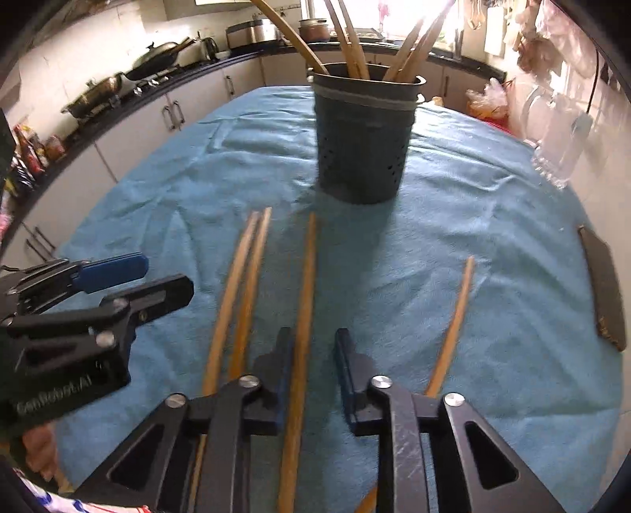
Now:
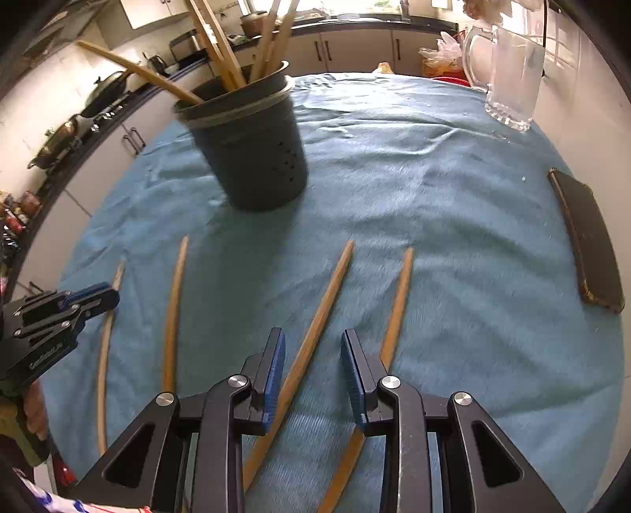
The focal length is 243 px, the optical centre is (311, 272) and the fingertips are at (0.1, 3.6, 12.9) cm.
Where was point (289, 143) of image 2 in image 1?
[405, 148]
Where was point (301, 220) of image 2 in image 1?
[398, 221]
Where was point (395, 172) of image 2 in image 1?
[471, 200]
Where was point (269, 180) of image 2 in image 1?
[381, 175]
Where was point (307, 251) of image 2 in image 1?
[407, 250]
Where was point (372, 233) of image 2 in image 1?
[460, 247]
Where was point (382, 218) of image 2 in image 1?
[467, 236]
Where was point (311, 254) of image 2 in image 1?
[412, 254]
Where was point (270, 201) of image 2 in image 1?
[376, 195]
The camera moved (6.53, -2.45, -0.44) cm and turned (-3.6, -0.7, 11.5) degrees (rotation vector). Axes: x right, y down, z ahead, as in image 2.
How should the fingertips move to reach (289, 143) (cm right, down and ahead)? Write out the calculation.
Match in image 1: (405, 148)
Lens distortion: too large to triangulate
Depth ≈ 15.0 cm
Right of the camera ≈ -1.5 cm
Down from the camera ≈ -8.9 cm
Offset = (right, down, depth) − fingertips = (-1.5, -8.9, 15.0) − (0.1, 3.6, 12.9) = (-1.6, -12.5, 2.1) cm
Is that point where the fingertips would close? no
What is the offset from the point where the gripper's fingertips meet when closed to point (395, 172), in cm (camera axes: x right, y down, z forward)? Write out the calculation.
Match in image 1: (471, 200)
Lens distortion: too large to triangulate
Depth ≈ 18.2 cm
Right of the camera ≈ 7.0 cm
Down from the camera ≈ -8.4 cm
Offset = (right, down, depth) − fingertips = (7.0, -8.4, 18.2) − (0.1, 3.6, 12.9) = (6.9, -12.0, 5.3) cm
Is that point where the fingertips would close? no
